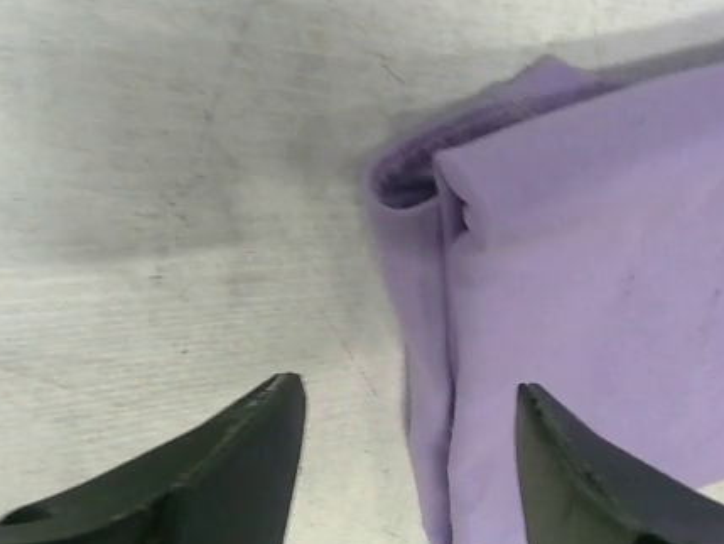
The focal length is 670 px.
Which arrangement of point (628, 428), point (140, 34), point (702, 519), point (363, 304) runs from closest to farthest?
point (702, 519) < point (140, 34) < point (363, 304) < point (628, 428)

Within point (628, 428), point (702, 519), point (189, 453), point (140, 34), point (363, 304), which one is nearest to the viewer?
point (702, 519)

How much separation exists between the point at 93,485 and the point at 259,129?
9.8 centimetres

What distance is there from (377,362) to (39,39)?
13.1cm

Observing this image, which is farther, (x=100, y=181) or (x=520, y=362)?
(x=520, y=362)

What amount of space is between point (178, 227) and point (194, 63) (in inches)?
1.60

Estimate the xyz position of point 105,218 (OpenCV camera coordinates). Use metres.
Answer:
(-0.060, -0.012, 0.164)

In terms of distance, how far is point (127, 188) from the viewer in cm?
16.2

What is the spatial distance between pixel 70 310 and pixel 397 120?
0.096 m

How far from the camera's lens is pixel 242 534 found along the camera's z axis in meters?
0.106

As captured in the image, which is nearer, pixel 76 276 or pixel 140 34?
pixel 140 34

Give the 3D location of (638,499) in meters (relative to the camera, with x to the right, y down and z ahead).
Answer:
(0.034, 0.028, 0.077)

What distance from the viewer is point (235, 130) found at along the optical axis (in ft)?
0.534

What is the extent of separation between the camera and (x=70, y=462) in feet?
0.657

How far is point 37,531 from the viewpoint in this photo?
0.067m

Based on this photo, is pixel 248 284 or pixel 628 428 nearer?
pixel 248 284

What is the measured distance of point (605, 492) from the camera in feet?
0.261

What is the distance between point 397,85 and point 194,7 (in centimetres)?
5.1

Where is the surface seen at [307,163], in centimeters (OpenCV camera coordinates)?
(-1.3, -2.8, 17.3)

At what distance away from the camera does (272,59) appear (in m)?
0.157

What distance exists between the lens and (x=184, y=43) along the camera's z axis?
0.149m

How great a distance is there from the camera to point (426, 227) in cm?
18.3

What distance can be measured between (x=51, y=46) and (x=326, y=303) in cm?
9.6
